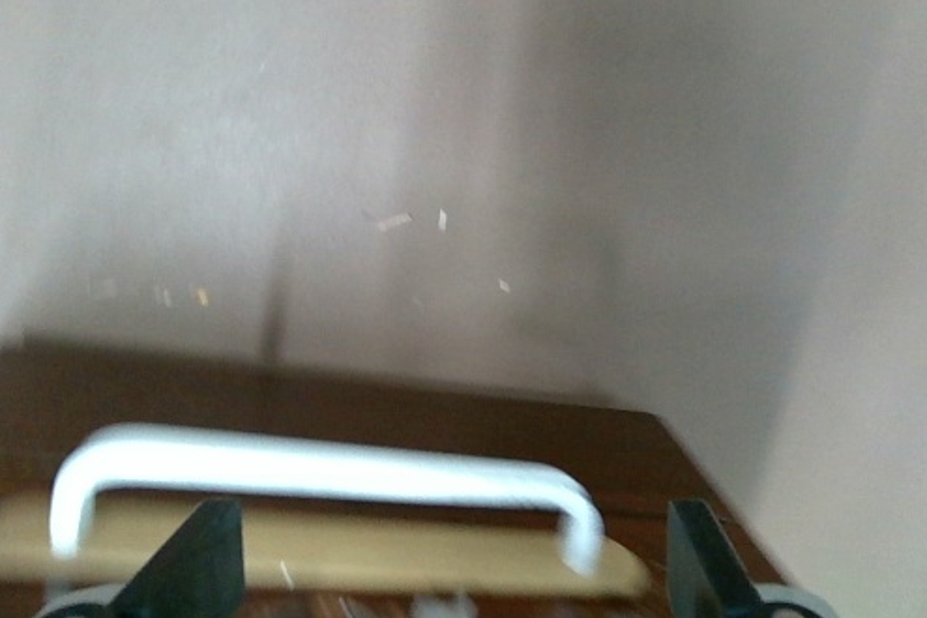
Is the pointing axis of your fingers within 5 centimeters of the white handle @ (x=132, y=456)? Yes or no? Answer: no
